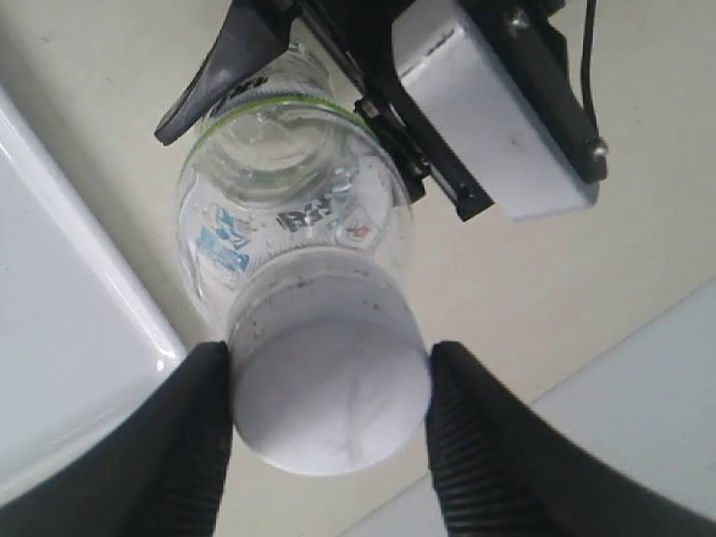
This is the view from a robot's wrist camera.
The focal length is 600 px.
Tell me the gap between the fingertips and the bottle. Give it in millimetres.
22
